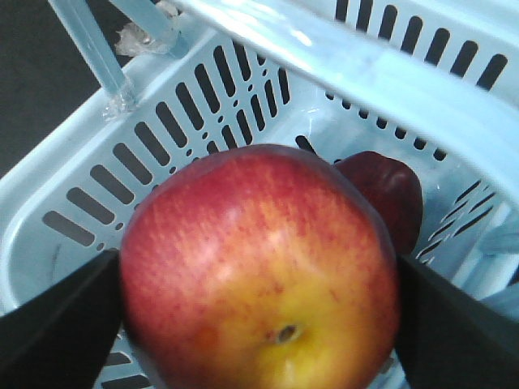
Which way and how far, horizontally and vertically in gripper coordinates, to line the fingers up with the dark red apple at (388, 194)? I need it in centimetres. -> 7.9 centimetres to the right, 2.4 centimetres down.
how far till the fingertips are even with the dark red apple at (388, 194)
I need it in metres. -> 0.123 metres.
